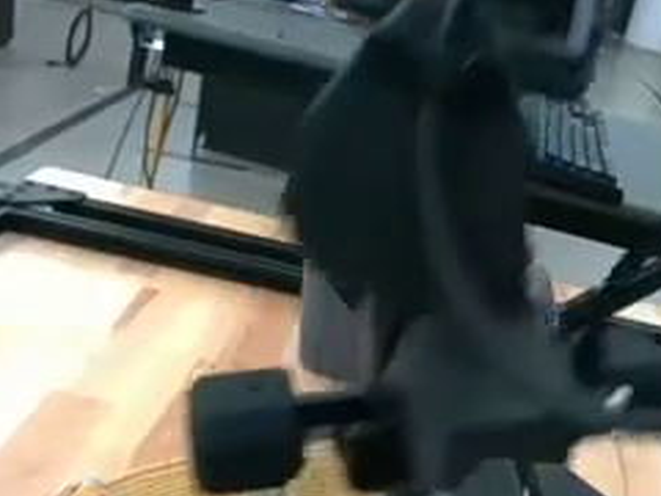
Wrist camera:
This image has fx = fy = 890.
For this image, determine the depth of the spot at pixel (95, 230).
The spot at pixel (95, 230) sits about 68.7 centimetres away.
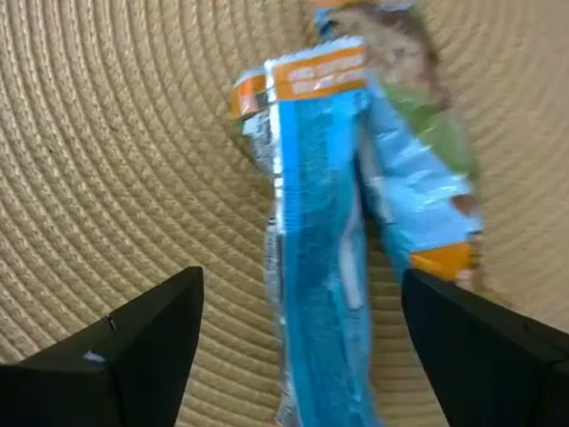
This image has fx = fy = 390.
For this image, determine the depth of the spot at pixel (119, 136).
The spot at pixel (119, 136) sits about 12.2 centimetres away.
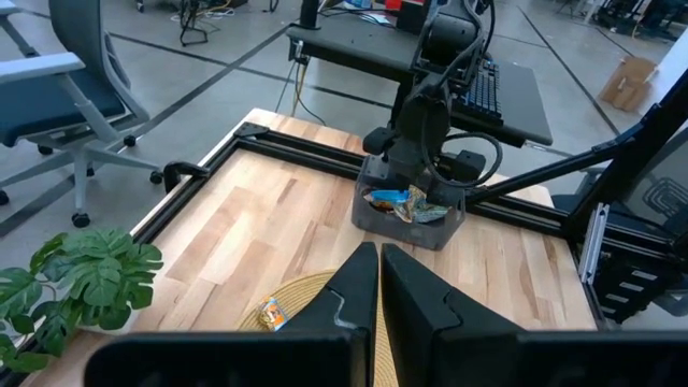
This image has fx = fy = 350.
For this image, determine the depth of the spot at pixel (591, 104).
The spot at pixel (591, 104) sits about 354.4 centimetres away.
